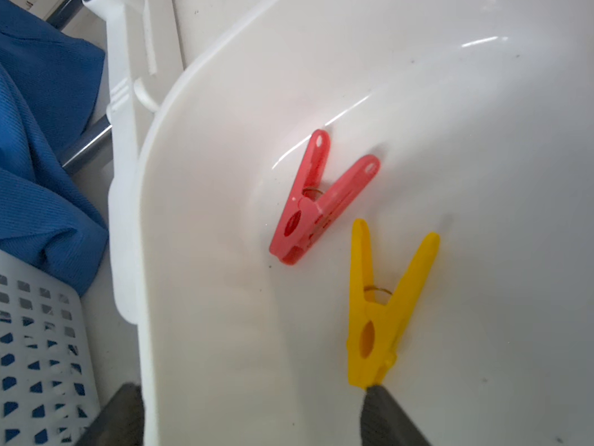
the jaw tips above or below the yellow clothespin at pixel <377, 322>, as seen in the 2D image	Below
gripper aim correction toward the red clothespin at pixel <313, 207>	Right 0.026 m, up 0.012 m
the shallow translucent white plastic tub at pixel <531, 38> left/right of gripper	Right
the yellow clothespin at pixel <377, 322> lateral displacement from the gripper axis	Right 0.044 m
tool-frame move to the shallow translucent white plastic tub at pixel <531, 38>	Right 0.099 m, up 0.073 m, forward 0.079 m
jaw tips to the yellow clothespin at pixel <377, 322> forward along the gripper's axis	0.037 m
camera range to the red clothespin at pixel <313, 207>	0.157 m
